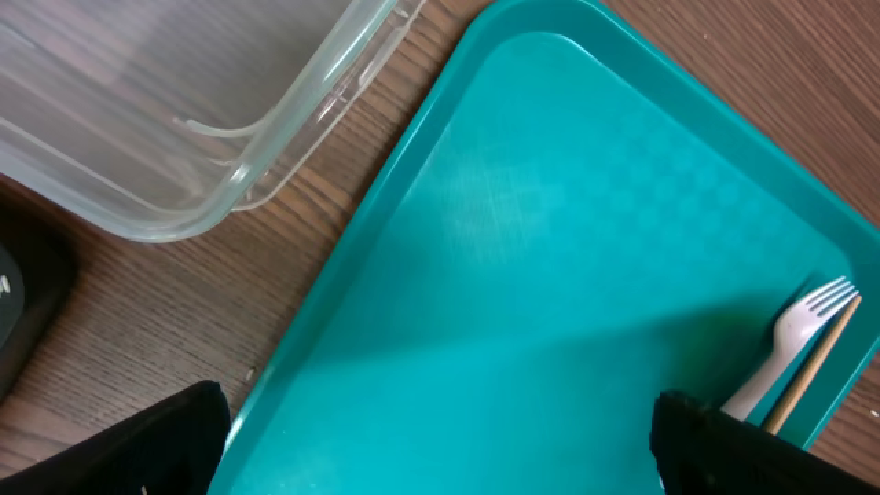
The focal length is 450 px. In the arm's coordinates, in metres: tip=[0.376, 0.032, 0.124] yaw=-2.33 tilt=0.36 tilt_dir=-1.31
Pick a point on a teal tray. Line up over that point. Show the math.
Teal tray: at (591, 233)
Going straight down, the gripper lands at: (389, 279)
Error right in the picture ≈ 0.107 m
Error up in the picture ≈ 0.021 m
Picture right, in the arm's axes = (cos(yaw), sin(yaw)) = (cos(-2.33), sin(-2.33)) = (-0.688, -0.725)
Picture up, in the arm's axes = (-sin(yaw), cos(yaw)) = (0.725, -0.688)
Move = error right * picture right + error up * picture up = 0.107 * (-0.688, -0.725) + 0.021 * (0.725, -0.688) = (-0.058, -0.092) m
Goal = tip + move = (0.376, 0.032) + (-0.058, -0.092) = (0.318, -0.060) m
Length of the move = sqrt((-0.058)^2 + (-0.092)^2) = 0.109 m
Lined up to begin with (within 0.02 m)? 0.109 >= 0.02, so no
